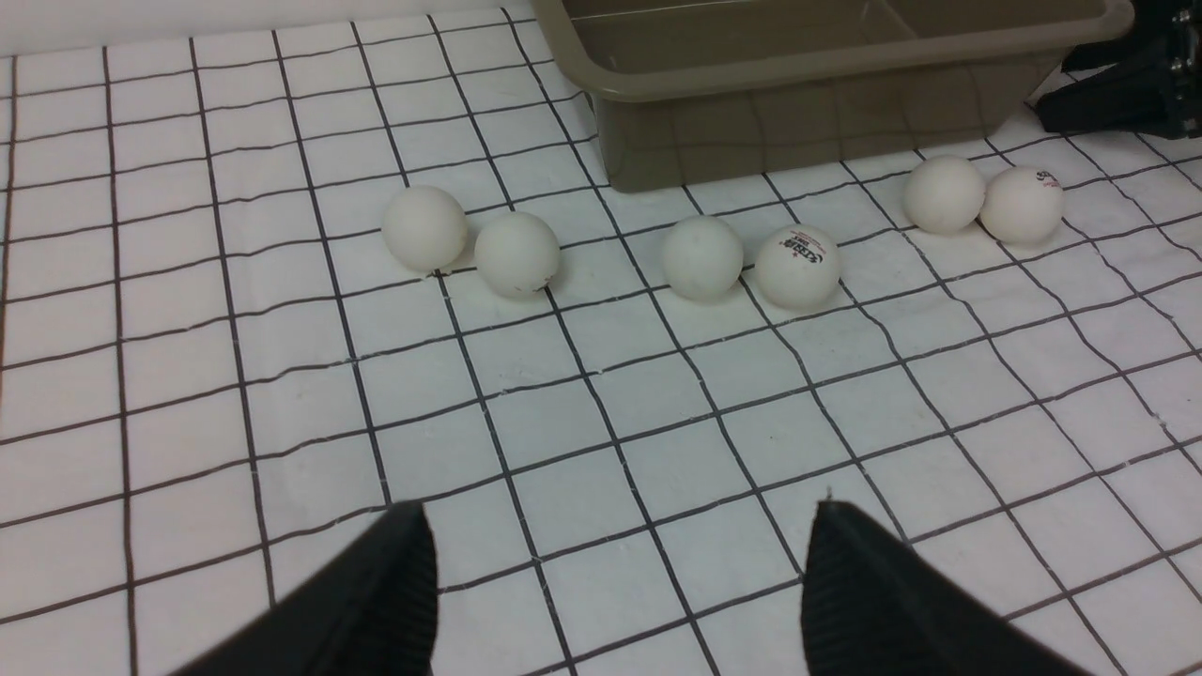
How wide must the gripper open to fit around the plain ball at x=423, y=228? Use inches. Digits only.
1.6

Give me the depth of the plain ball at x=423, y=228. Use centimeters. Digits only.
40.2

